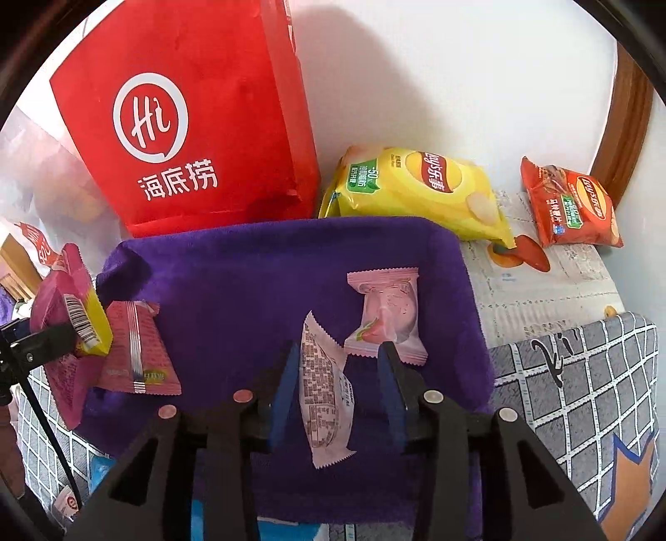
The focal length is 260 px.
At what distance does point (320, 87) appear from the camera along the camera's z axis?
0.22 metres

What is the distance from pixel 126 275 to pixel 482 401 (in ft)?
1.07

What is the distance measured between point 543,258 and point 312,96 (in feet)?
1.01

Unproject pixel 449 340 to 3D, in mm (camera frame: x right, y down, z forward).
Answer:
(68, 35, 145)

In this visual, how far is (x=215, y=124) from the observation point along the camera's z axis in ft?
0.46

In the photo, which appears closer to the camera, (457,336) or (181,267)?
(457,336)

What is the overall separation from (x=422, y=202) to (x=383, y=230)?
0.05 metres

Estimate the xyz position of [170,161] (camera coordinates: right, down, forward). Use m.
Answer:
(-0.139, -0.101, 0.161)

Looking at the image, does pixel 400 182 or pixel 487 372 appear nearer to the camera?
pixel 487 372

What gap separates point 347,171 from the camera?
0.735 ft

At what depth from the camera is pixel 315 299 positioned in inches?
7.56

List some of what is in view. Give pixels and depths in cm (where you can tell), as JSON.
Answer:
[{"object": "dark pink packet", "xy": [137, 354], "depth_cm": 14.5}, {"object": "yellow crisp bag", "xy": [421, 187], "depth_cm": 21.6}, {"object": "red paper bag", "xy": [187, 121], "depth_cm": 13.5}, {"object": "red crisp bag", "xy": [570, 204]}]

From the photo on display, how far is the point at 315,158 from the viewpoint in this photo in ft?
0.85

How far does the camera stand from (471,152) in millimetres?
264

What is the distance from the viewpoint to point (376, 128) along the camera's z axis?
9.96 inches

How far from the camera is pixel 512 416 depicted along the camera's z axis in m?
0.06

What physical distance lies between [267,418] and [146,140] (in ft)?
0.73

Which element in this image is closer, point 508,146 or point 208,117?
point 208,117
